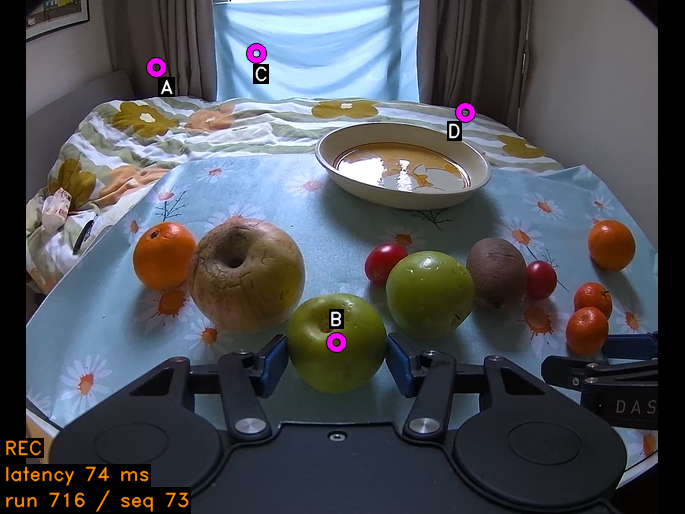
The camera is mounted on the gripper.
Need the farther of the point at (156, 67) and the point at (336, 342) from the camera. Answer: the point at (156, 67)
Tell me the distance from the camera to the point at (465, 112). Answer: 115.7 centimeters
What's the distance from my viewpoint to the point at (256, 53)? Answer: 123.3 centimeters
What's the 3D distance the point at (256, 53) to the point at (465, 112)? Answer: 114.6 centimeters
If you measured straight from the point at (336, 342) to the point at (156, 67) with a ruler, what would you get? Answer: 178.1 centimeters
